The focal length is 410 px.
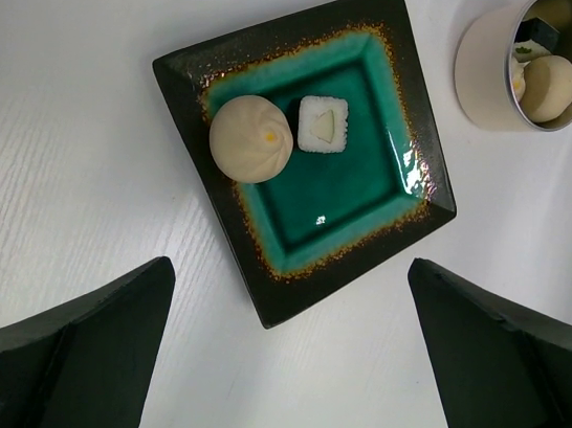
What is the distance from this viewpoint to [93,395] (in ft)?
0.30

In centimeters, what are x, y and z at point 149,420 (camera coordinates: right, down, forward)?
(-10.4, 15.7, 31.2)

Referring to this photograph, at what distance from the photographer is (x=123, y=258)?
28.6 cm

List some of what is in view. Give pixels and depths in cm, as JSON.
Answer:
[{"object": "teal tray", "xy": [350, 190], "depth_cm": 34.0}, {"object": "beige ball", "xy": [549, 85], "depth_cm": 34.7}]

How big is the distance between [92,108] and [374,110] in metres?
0.21

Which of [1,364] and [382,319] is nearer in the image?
[1,364]

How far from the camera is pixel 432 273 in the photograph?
0.416ft

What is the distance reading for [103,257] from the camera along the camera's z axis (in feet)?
0.92

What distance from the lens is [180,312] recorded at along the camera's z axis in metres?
0.31

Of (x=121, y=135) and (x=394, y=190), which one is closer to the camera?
(x=121, y=135)

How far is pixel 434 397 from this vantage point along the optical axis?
0.43 metres

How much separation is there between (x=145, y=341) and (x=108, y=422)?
0.085 feet

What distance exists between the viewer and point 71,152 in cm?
26.3

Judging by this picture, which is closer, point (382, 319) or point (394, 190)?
point (394, 190)

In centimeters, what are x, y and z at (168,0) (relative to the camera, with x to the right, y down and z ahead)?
(-7.8, -14.2, 27.1)

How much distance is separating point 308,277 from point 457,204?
18.3 cm

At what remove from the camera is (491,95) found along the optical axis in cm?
34.4

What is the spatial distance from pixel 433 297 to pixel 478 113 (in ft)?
1.00
